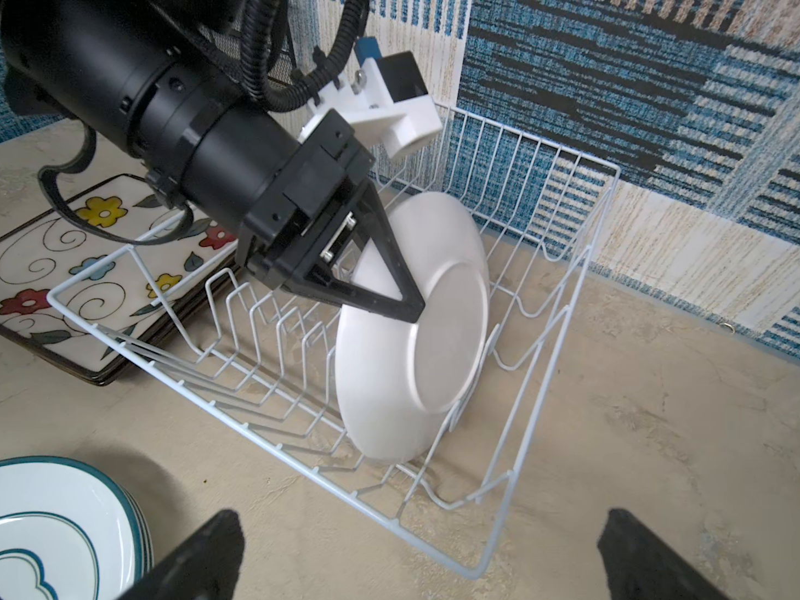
Which direction, right or left, would a robot push the top round plate at 21,536 to get it to the dish rack at 248,362?
right
In this photo, would you say the dish rack at 248,362 is down or up from the top round plate at 21,536?
up
